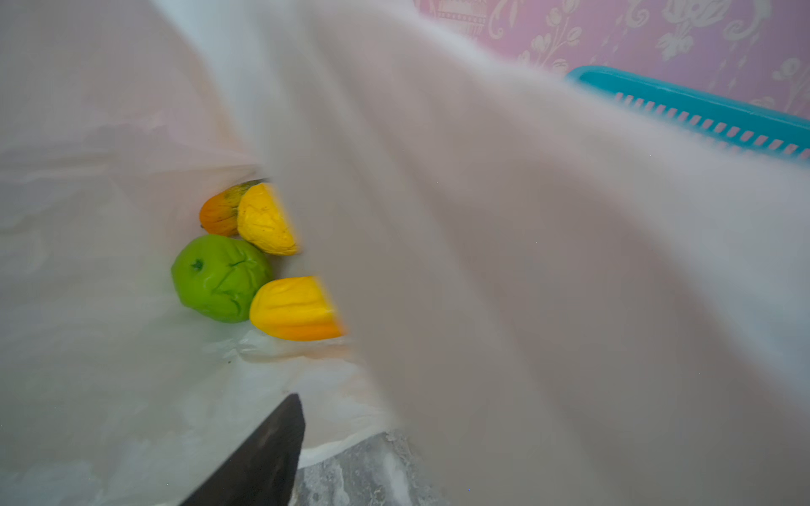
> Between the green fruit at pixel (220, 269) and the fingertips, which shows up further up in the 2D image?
the green fruit at pixel (220, 269)
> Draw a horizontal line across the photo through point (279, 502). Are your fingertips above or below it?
above
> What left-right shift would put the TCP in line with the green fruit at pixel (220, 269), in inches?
6.2 inches to the left
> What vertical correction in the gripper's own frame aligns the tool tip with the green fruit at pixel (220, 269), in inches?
1.3 inches down
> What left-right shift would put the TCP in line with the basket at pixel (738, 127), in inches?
12.8 inches to the right
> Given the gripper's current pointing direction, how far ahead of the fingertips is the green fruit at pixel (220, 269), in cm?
about 14.3 centimeters
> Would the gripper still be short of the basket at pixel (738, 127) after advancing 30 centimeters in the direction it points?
no
